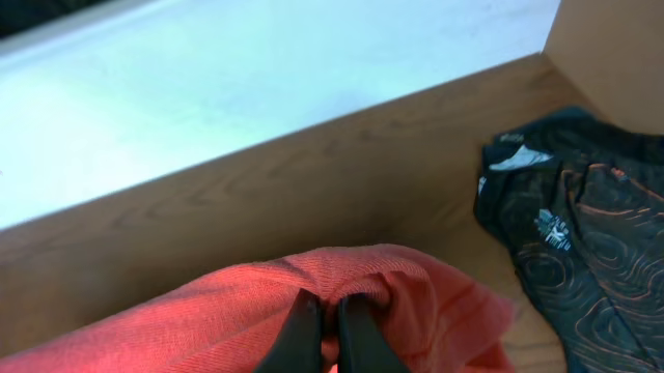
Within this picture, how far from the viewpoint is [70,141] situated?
2.361 feet

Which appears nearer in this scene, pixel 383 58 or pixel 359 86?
pixel 383 58

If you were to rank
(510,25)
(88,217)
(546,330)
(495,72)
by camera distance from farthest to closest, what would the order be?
(88,217)
(495,72)
(510,25)
(546,330)

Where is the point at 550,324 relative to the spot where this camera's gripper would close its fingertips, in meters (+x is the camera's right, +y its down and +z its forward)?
(0.324, 0.170, 0.392)

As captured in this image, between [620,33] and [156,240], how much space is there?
3.262 feet

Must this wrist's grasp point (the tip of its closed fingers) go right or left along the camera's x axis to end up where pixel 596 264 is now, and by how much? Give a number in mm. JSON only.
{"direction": "right", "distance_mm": 383}

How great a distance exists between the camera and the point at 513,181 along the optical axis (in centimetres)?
58.7

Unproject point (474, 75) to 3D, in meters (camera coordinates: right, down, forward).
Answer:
(0.346, -0.261, 0.794)

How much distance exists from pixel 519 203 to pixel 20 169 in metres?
1.04

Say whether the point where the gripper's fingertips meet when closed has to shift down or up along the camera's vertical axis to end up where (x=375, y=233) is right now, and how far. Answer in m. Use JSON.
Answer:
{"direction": "down", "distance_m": 0.057}

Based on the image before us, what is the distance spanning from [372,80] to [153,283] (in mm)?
638

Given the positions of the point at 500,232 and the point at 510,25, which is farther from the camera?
the point at 510,25

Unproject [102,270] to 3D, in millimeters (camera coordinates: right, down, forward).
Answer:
(-499, 190, 735)

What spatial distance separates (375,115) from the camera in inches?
31.38

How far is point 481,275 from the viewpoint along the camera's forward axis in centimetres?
55.1

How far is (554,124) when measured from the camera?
0.62 meters

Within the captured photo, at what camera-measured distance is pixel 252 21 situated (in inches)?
23.53

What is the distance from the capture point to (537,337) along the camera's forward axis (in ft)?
1.59

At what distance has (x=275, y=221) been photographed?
701mm

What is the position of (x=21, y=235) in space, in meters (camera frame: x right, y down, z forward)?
(-0.790, 0.131, 0.856)

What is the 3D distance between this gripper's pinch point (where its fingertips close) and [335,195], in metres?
0.61

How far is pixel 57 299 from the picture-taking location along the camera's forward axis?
2.366 feet

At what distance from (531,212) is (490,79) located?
373 millimetres

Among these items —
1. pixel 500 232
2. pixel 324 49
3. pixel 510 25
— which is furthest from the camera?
pixel 510 25

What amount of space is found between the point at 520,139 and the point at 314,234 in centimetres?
42.8

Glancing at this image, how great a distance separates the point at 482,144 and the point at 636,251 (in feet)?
0.98

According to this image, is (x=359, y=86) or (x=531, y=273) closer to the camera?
(x=531, y=273)
